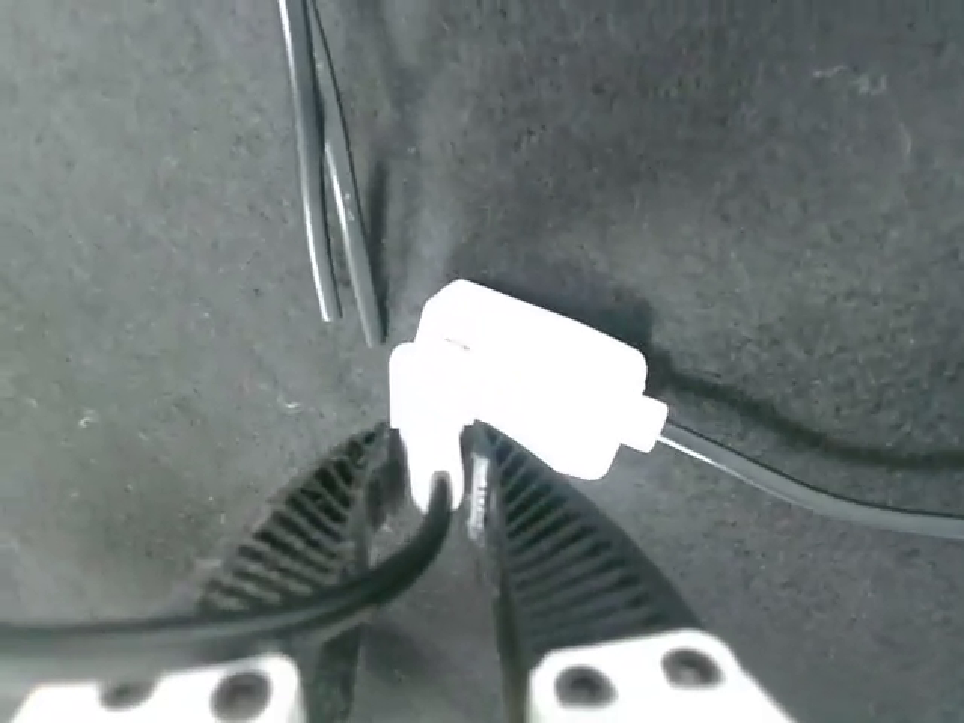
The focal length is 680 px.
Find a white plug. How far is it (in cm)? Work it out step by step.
Pixel: (503, 362)
Endpoints: (392, 405), (643, 357)
Apparent size = sqrt((643 - 392)**2 + (405 - 357)**2) = 256 px
Actual size ~ 5.4 cm
Distance from the camera = focal length * actual size / apparent size = 680 * 5.4 / 256 = 14.3 cm
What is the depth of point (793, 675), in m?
0.186
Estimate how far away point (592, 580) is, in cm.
9.2
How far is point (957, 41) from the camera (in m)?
0.117
